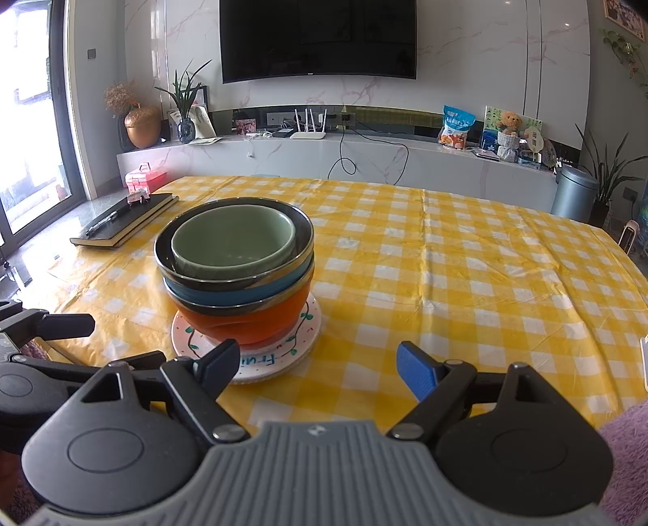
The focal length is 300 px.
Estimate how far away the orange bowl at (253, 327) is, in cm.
23.5
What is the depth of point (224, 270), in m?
0.190
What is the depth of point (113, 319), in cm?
30.4
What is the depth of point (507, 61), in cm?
118.6
